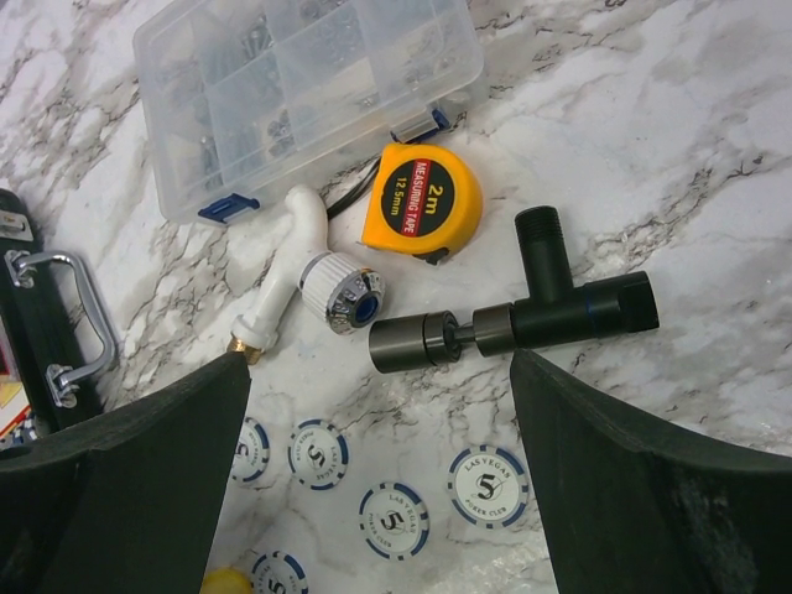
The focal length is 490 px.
Need the left-right offset of the metal handle seen at (64, 378) wrt the fingertips.

left: 22.7 cm

Estimate the straight-line distance from the gripper tips to the black case seen at (34, 314).

34.0 cm

How far ahead of the fingertips is the metal handle seen at (64, 378), measured along the gripper's pointing direction?

9.5 cm

